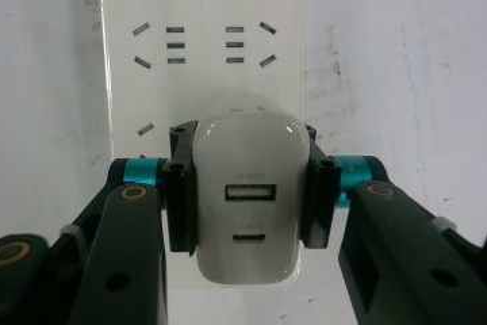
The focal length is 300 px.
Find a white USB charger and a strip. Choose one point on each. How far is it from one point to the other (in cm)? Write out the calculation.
White USB charger: at (249, 203), depth: about 8.6 cm
Strip: at (200, 67), depth: about 12.7 cm
Difference across the image: about 5.6 cm
Depth difference = 12.7 - 8.6 = 4.1 cm
Distance = sqrt(difference across the image^2 + depth difference^2) = sqrt(5.6^2 + 4.1^2) = 6.9 cm
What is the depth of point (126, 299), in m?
0.046
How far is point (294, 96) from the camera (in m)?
0.130
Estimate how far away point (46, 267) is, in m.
0.054
